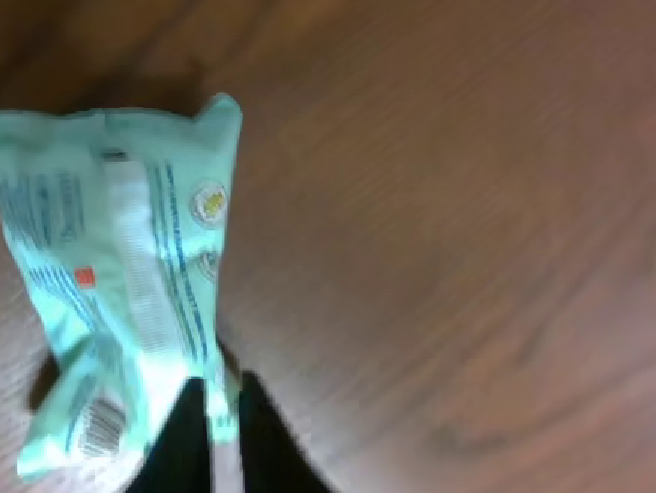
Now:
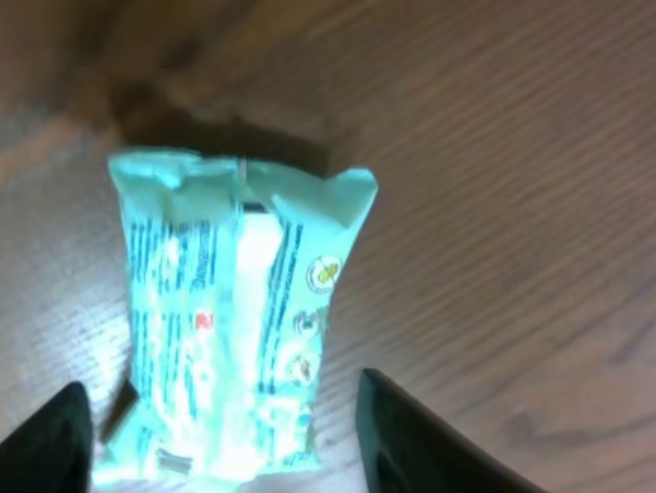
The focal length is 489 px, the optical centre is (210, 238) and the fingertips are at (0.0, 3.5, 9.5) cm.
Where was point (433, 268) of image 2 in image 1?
[339, 295]
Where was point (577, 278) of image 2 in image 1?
[473, 293]
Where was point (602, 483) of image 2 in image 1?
[522, 483]
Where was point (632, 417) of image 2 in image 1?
[540, 415]
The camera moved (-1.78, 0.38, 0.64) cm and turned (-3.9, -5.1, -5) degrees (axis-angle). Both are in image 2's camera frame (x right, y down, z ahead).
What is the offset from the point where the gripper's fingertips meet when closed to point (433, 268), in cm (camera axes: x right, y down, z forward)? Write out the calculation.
Same point in image 1: (339, 295)
Lens distortion: small
With the camera's turn undone = (339, 295) rotated by (3.9, 5.1, 5) degrees = (382, 276)
Shift in x = 382 - 433 = -51 px
Pixels from centre = 382 - 210 = 172 px
Depth = (focal length * move right - pixels from centre * move ahead) / shift = (489 * (-1.78) - 172 * 0.64) / (-51) = (-870.42 - 110.08) / (-51) = -980.5 / (-51) = 19.2 cm
Right of the camera = (x - centre x) * depth / focal length = (433 - 210) * 19.2 / 489 = 8.8 cm
Down from the camera = (y - centre y) * depth / focal length = (268 - 238) * 19.2 / 489 = 1.2 cm
Offset = (right, down, depth) - fingertips = (8.8, 1.2, 19.2) - (0.0, 3.5, 9.5) = (8.8, -2.3, 9.7) cm
Between the fingers? no
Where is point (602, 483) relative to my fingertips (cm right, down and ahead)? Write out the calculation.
Same point in image 1: (522, 483)
Lens distortion: small
With the camera's turn undone = (522, 483) rotated by (3.9, 5.1, 5) degrees = (552, 484)
Shift in x = 552 - 602 = -50 px
Pixels from centre = 552 - 210 = 342 px
Depth = (focal length * move right - pixels from centre * move ahead) / shift = (489 * (-1.78) - 342 * 0.64) / (-50) = (-870.42 - 218.88) / (-50) = -1089.3 / (-50) = 21.8 cm
Right of the camera ≈ 17.7 cm
Down from the camera ≈ 11.0 cm
Offset = (right, down, depth) - fingertips = (17.7, 11.0, 21.8) - (0.0, 3.5, 9.5) = (17.7, 7.5, 12.3) cm
Between the fingers? no
